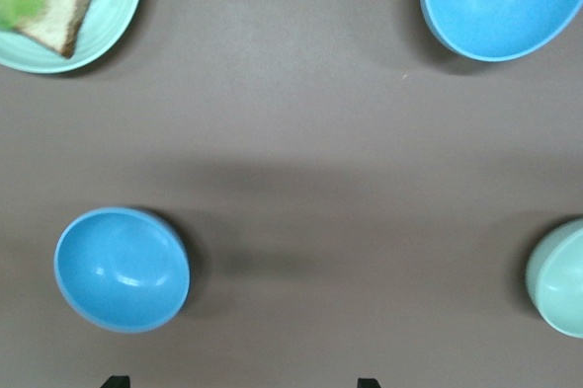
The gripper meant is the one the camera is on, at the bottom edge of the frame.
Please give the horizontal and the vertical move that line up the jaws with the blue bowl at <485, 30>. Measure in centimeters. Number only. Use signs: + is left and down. (-21, -24)
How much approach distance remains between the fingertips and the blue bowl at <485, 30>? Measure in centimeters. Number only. 20
